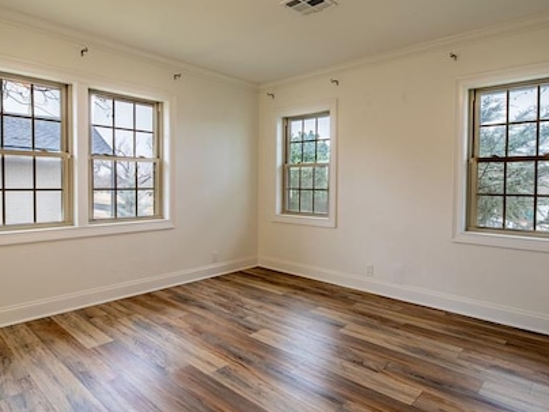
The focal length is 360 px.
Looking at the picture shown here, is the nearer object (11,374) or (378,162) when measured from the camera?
(11,374)

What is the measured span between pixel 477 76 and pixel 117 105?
3726 mm

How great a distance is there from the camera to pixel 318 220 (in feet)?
15.2

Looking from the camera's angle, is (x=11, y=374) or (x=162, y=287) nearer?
(x=11, y=374)

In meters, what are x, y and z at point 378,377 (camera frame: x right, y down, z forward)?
(0.68, 1.12, 2.38)

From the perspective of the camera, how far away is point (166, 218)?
4325 millimetres

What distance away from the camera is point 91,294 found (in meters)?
3.68

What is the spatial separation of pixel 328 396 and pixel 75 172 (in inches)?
120

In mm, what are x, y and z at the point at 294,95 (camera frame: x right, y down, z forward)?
(270, -1526, 4846)

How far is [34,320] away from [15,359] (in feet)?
2.54

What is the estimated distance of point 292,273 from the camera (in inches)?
195

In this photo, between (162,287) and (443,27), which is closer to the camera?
(443,27)

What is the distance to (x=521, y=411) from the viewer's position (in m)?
2.06

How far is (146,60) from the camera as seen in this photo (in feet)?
13.0

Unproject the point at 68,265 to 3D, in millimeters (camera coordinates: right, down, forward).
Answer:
(-2015, 577, 3530)

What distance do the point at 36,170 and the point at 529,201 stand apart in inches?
180

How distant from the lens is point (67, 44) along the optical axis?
133 inches

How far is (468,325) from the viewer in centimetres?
323

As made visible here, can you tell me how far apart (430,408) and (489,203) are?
218 centimetres

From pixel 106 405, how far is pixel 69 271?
1871mm

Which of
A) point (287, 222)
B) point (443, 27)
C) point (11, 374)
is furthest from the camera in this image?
point (287, 222)

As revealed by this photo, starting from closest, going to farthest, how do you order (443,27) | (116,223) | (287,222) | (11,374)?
(11,374)
(443,27)
(116,223)
(287,222)

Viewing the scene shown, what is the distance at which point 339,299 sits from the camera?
3.91m
